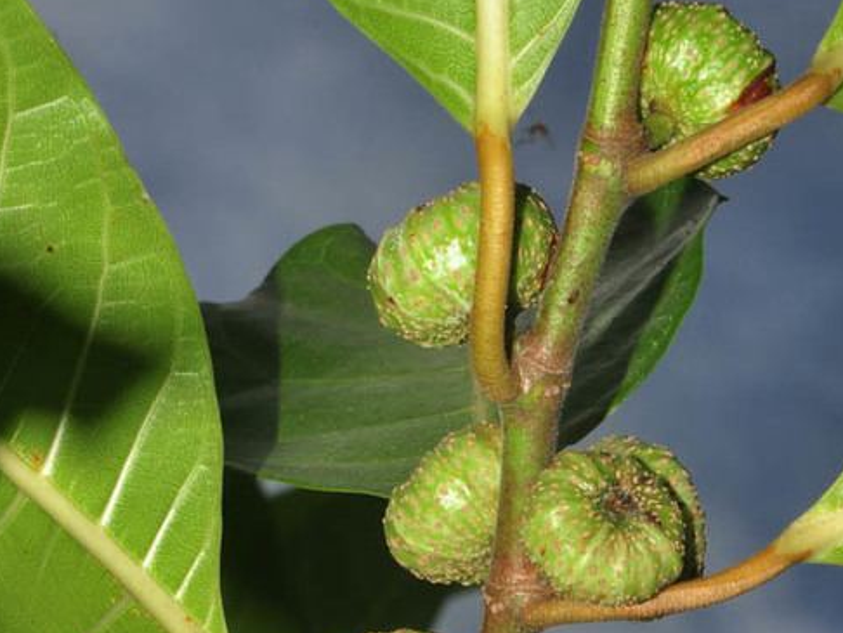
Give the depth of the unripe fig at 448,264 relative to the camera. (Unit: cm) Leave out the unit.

26.8

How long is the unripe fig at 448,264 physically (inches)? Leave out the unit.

0.7

